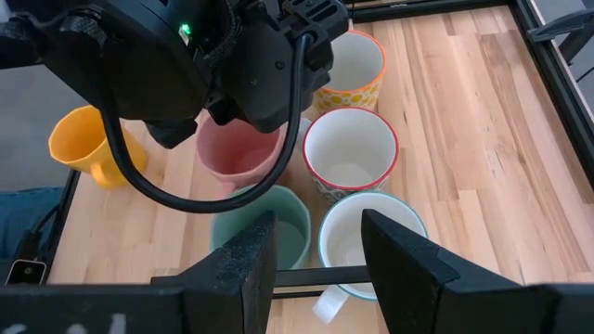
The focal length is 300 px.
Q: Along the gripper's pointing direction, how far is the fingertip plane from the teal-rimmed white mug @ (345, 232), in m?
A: 0.117
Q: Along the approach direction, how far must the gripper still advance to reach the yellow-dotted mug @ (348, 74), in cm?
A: 27.4
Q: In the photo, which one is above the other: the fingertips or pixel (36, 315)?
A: the fingertips
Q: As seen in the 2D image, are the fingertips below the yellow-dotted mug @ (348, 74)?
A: yes
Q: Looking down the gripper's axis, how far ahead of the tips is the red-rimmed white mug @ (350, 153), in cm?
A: 23.7
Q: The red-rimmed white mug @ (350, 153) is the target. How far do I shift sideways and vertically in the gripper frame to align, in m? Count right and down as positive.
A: +0.055, +0.050
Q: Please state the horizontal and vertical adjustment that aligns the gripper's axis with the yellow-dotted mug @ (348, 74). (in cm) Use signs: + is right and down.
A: +5.3, -3.5
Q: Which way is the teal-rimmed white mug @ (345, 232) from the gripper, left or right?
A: right
